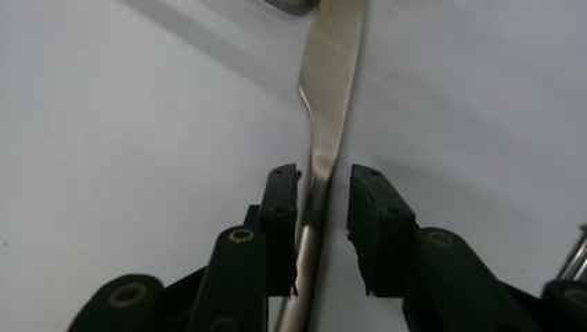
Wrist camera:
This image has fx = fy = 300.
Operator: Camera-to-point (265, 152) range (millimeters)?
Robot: 122 mm
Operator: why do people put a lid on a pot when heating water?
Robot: It traps heat so the water boils faster.
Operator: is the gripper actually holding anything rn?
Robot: It doesn't look like it, the jaws are open on either side of a knife.
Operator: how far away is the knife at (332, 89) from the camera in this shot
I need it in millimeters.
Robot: 119 mm
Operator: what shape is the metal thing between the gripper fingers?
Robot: It's long and thin, with a wider flat part at the far end.
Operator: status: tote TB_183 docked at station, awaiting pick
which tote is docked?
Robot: TB_183
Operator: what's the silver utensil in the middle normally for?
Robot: cutting or spreading food
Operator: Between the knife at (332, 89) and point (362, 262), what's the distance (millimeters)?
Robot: 67 mm
